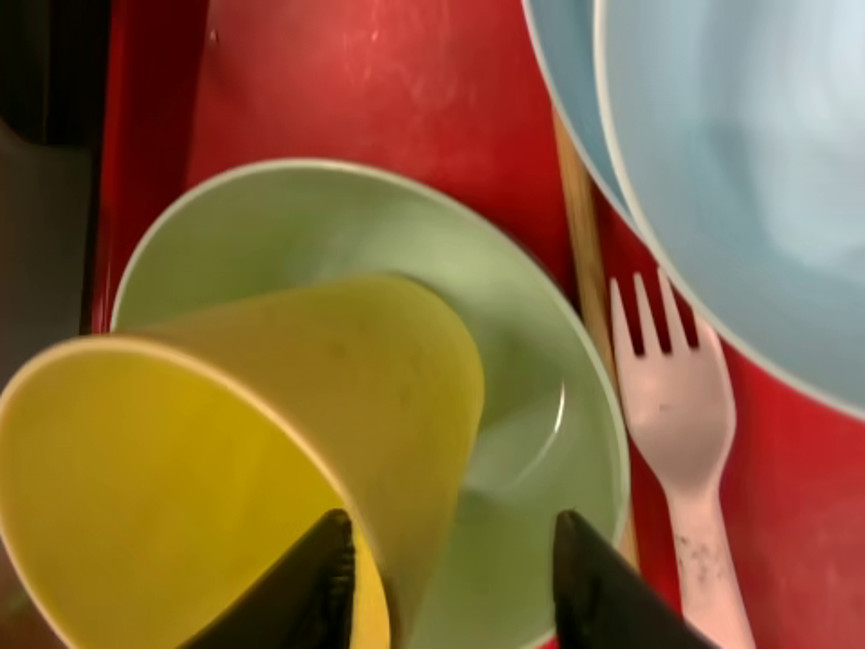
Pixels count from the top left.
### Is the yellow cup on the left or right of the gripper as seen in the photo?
left

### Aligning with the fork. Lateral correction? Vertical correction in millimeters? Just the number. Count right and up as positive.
53, 1

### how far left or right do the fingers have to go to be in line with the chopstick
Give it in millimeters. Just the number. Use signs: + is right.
32

